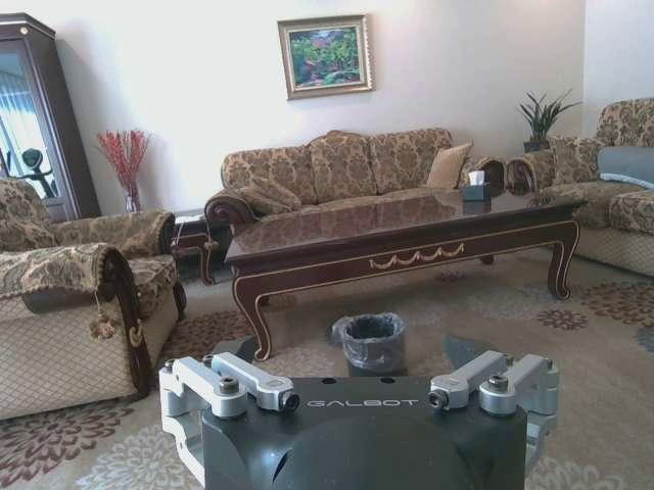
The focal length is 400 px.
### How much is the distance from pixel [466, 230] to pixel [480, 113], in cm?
approximately 254 centimetres

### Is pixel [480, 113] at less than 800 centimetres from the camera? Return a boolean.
true

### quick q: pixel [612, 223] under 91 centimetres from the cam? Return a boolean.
false

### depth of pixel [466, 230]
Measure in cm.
approximately 186 centimetres

